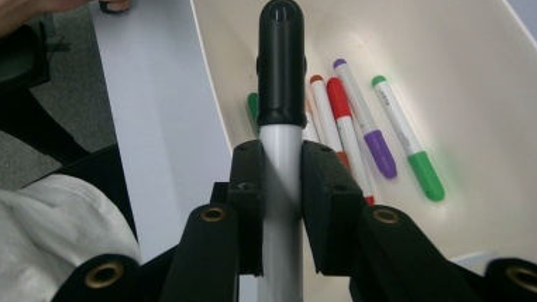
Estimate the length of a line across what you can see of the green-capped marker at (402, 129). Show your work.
Real size ~ 13.4 cm
Endpoints: (376, 76), (438, 201)
Size in pixels = sqrt((438 - 376)**2 + (201 - 76)**2) = 140 px
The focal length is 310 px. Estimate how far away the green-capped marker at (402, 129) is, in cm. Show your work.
Depth = focal length * real size / size in pixels = 310 * 13.4 / 140 = 29.7 cm
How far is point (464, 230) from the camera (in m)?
0.27
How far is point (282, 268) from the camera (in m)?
0.09
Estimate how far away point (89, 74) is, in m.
1.22
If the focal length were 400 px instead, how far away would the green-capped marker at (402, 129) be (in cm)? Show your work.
Depth = focal length * real size / size in pixels = 400 * 13.4 / 140 = 38.3 cm
